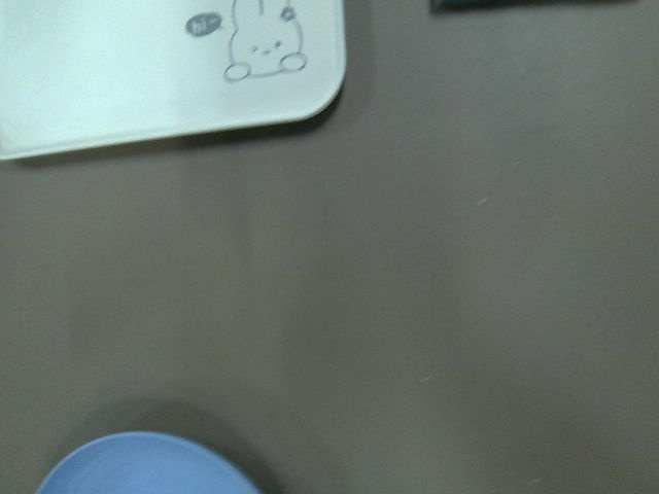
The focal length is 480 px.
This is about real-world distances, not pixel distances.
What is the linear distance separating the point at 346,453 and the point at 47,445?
256 millimetres

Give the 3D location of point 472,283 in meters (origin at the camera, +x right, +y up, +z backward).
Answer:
(0.095, -0.026, -0.321)

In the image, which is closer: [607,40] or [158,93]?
[607,40]

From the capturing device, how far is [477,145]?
0.32 m

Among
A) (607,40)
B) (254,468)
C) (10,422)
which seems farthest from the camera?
(10,422)

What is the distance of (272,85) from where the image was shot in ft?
1.13

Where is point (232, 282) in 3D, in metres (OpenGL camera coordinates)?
(-0.075, -0.028, -0.363)

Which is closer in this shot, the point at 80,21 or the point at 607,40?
the point at 607,40

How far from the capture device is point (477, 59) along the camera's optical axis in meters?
0.32

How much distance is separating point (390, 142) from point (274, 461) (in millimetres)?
246

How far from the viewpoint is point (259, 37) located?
346 millimetres

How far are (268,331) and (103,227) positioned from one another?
16.2 centimetres

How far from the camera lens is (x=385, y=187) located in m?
0.33

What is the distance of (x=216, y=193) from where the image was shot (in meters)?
0.36

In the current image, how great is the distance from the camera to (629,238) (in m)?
0.30

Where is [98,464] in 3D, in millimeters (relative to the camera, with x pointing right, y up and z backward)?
(-183, -172, -373)

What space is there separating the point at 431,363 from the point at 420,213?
10.4 cm

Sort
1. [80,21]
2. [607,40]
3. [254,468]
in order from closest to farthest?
[607,40], [254,468], [80,21]

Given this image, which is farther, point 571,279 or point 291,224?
point 291,224

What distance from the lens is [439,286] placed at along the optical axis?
1.071ft

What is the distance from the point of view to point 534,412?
313mm

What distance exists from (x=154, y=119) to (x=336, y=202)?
0.515 ft

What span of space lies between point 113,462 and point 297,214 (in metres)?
0.24
